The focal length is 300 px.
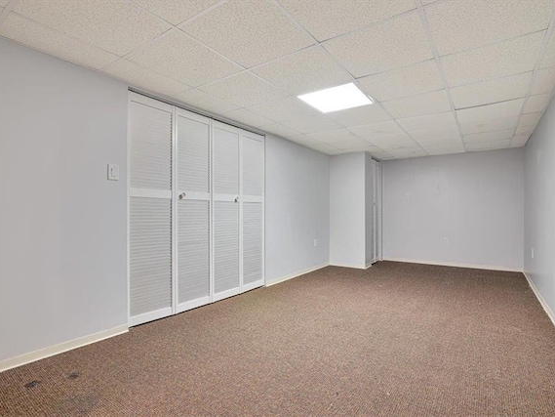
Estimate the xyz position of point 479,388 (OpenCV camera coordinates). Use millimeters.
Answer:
(1253, 1111, 1804)

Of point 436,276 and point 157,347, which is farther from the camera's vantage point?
point 436,276

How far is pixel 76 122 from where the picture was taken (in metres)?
2.49

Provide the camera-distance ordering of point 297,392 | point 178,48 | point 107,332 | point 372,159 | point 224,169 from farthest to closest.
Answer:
point 372,159, point 224,169, point 107,332, point 178,48, point 297,392

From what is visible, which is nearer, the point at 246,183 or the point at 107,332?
the point at 107,332

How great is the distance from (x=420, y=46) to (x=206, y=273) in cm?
305

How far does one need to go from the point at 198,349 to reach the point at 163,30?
2317mm

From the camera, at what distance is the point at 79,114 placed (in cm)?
251

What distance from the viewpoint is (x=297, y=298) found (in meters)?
3.82

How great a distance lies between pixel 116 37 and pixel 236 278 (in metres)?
2.88

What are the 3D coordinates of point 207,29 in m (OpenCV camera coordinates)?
(-0.44, -1.13, 1.93)

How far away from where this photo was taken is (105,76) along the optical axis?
2.67 metres

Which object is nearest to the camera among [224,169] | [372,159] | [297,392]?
[297,392]

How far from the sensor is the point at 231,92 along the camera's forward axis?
2.93m

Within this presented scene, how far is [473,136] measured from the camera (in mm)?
4412

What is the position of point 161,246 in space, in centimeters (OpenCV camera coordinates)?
(-117, 39, 311)

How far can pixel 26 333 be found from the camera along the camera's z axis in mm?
2210

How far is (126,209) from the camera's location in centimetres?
278

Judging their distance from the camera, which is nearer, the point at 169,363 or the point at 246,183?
the point at 169,363

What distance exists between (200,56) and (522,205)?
19.4 feet

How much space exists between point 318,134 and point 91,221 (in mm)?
3104

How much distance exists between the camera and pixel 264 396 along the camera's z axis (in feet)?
5.89

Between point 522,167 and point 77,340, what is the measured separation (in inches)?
269
